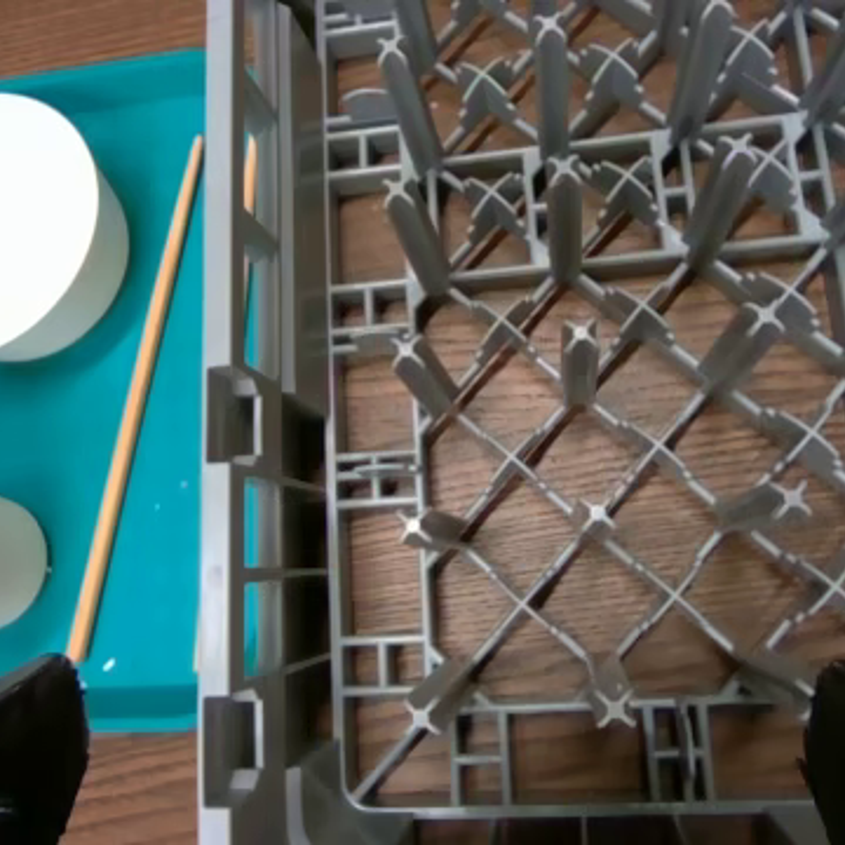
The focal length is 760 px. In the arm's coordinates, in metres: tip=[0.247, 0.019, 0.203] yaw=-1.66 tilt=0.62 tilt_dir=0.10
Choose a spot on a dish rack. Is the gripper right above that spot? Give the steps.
Dish rack: pixel (641, 353)
Where the gripper would land: (513, 608)
Gap right in the image ~ 0.050 m
Gap up in the image ~ 0.099 m
Image right, in the arm's axes = (cos(yaw), sin(yaw)) = (cos(-1.66), sin(-1.66)) = (-0.089, -0.996)
Image up, in the arm's axes = (-sin(yaw), cos(yaw)) = (0.996, -0.089)
Move = gap right * image right + gap up * image up = 0.050 * (-0.089, -0.996) + 0.099 * (0.996, -0.089) = (0.094, -0.059) m
New position = tip + move = (0.247, 0.019) + (0.094, -0.059) = (0.341, -0.040) m
Length of the move = sqrt(0.094**2 + (-0.059)**2) = 0.111 m
Lined up (within 0.02 m)? 0.111 >= 0.02, so no
